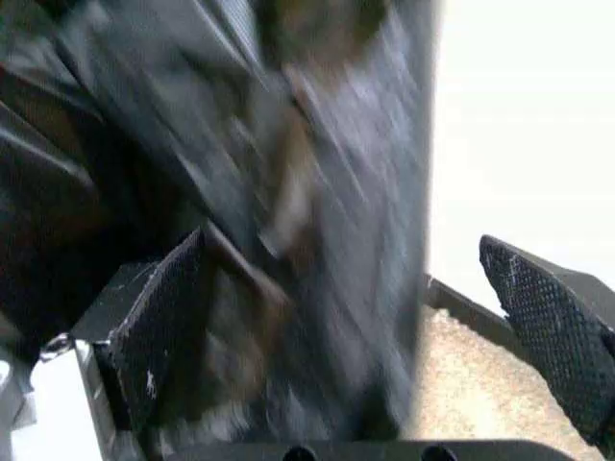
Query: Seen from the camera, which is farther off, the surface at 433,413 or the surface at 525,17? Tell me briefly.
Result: The surface at 433,413.
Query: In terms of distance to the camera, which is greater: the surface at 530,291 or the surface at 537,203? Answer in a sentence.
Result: My answer is the surface at 537,203.
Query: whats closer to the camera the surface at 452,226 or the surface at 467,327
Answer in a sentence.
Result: The closer one is the surface at 452,226.
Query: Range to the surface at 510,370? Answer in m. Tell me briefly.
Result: Looks like 0.536 metres.
